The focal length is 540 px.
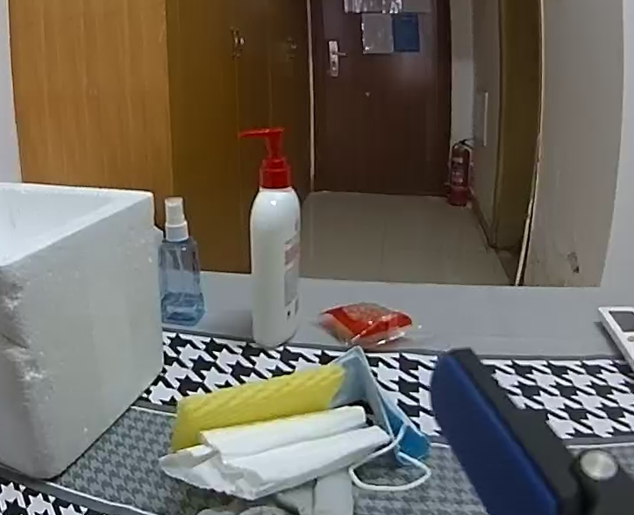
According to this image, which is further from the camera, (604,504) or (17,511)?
(17,511)

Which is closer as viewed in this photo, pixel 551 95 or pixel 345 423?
pixel 345 423

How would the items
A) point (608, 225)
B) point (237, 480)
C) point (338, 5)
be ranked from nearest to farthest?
1. point (237, 480)
2. point (608, 225)
3. point (338, 5)

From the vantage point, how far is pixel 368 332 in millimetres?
492

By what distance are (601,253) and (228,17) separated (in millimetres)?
1581

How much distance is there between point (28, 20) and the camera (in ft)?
4.696

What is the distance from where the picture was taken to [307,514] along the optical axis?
24.8 cm

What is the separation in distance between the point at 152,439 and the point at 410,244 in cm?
272.7

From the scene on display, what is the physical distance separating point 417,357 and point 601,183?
1173mm

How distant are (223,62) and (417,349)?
5.520 feet

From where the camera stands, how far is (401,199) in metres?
3.896

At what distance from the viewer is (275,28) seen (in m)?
2.713

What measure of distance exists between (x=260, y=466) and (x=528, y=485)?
22.5 centimetres

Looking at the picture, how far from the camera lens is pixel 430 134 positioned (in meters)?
3.827

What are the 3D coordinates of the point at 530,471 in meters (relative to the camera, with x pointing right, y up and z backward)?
(0.036, -0.035, -0.079)

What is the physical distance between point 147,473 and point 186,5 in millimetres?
1546

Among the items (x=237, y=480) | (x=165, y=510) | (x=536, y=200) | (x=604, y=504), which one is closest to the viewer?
(x=604, y=504)

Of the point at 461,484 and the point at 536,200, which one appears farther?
the point at 536,200

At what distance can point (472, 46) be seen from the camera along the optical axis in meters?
3.556

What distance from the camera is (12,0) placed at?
140.9 cm

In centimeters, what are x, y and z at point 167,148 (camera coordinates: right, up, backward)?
(-44.1, 32.1, -152.5)

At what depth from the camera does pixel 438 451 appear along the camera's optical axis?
14.33 inches

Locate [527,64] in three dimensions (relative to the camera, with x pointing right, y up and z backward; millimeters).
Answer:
(1135, 948, -2525)
